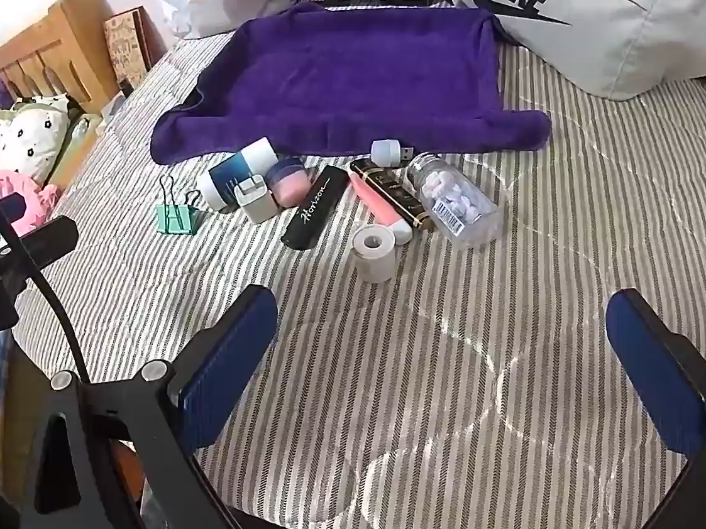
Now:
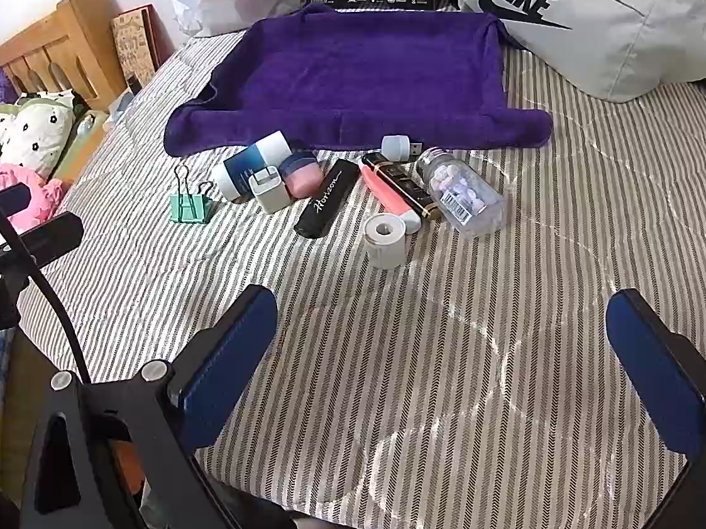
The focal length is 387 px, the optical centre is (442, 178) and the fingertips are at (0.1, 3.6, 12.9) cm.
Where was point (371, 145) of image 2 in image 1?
[361, 150]
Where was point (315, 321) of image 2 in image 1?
[304, 338]
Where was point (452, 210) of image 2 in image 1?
[444, 220]
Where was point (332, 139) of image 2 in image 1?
[320, 145]
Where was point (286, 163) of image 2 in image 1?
[273, 170]
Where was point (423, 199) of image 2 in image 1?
[414, 208]
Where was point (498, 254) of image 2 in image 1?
[493, 265]
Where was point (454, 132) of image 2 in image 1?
[447, 136]
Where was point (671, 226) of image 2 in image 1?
[675, 232]
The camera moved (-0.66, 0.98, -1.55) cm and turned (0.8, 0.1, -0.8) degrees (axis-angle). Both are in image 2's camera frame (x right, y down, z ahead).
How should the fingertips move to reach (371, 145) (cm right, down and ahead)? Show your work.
Same point in image 1: (361, 150)
Lens distortion: too large to triangulate
Depth by eye ≈ 35.1 cm
Right of the camera = (x - centre x) × depth / focal length = (371 - 442) × 35.1 / 387 = -6.4 cm
Down from the camera = (y - centre y) × depth / focal length = (145 - 178) × 35.1 / 387 = -3.0 cm
Offset = (right, down, depth) - fingertips = (-6.4, -3.0, 35.1) - (0.1, 3.6, 12.9) = (-6.5, -6.6, 22.2) cm
Is that point where the fingertips would close? no
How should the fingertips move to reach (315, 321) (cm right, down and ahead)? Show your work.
Same point in image 1: (304, 338)
Lens distortion: too large to triangulate
Depth by eye ≈ 25.1 cm
Right of the camera ≈ -9.0 cm
Down from the camera ≈ 10.2 cm
Offset = (right, down, depth) - fingertips = (-9.0, 10.2, 25.1) - (0.1, 3.6, 12.9) = (-9.1, 6.6, 12.2) cm
Is that point where the fingertips would close? no
